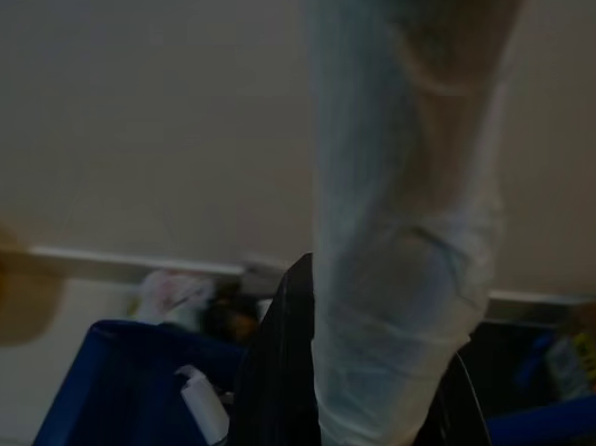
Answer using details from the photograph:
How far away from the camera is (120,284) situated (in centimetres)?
91.2

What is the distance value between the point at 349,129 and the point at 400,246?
1.4 cm

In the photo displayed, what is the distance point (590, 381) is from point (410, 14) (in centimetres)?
86.3

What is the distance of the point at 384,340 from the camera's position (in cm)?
5.7

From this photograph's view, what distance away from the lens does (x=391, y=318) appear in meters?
0.055

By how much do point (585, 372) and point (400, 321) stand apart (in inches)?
33.40

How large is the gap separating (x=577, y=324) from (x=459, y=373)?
857mm

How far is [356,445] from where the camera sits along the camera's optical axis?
6.0 centimetres

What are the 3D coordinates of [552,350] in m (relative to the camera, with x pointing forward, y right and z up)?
(0.803, 0.449, -0.226)

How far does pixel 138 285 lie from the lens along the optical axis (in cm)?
90.9

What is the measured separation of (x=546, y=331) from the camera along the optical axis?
0.833 meters

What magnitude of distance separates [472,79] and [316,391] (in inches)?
1.68

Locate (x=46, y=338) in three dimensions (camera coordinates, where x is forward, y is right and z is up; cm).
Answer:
(84.8, -45.2, -20.7)

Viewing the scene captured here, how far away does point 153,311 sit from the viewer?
83.4cm

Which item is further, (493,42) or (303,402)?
(303,402)

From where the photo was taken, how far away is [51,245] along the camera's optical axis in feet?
2.837

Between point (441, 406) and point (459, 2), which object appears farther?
point (441, 406)

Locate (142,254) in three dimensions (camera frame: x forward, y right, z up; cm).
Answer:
(84.8, -28.0, -5.8)

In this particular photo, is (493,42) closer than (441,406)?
Yes

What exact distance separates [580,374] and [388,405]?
0.847m

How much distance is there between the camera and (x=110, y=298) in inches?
35.24
